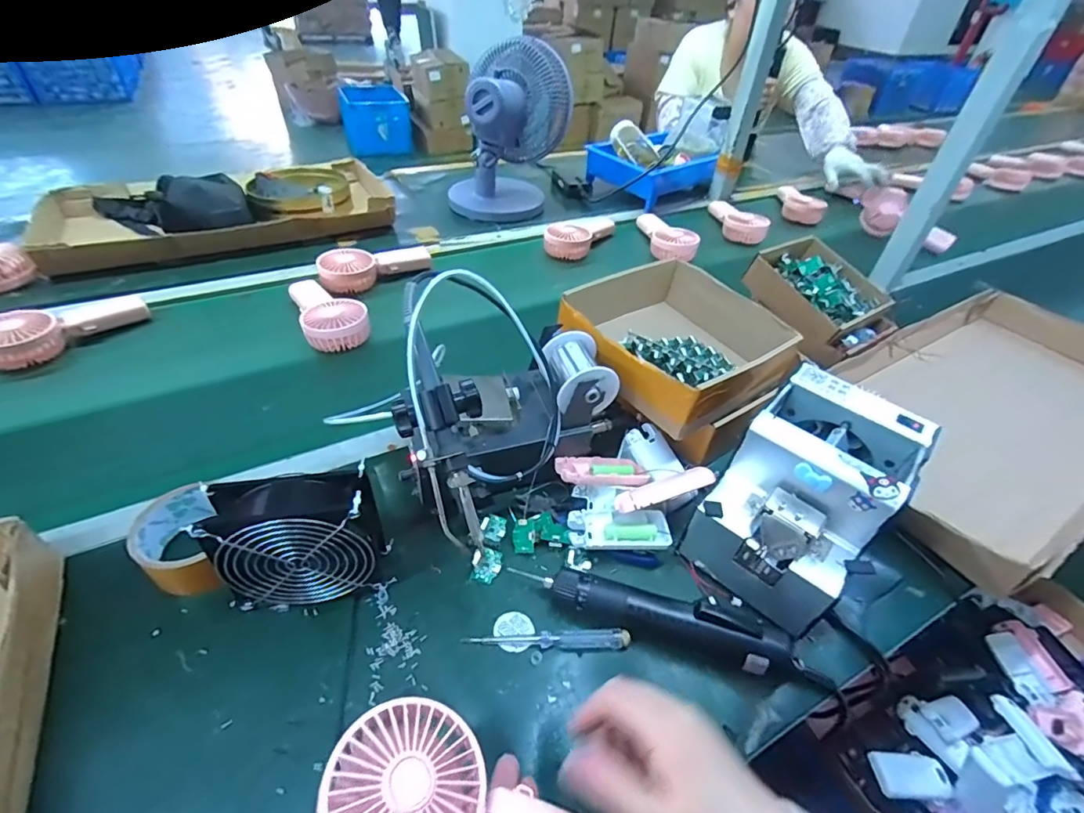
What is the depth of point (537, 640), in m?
0.422
